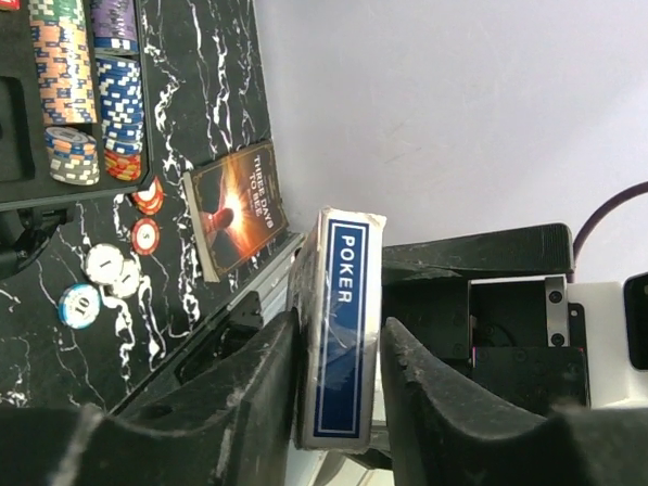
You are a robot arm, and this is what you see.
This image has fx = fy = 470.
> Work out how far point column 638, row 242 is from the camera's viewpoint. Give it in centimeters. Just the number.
66.5
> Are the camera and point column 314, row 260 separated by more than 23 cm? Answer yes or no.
no
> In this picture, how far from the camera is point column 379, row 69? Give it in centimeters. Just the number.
70.6
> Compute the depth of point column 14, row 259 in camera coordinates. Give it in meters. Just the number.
0.356
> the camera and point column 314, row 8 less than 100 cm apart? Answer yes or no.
yes
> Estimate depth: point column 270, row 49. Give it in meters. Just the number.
0.724
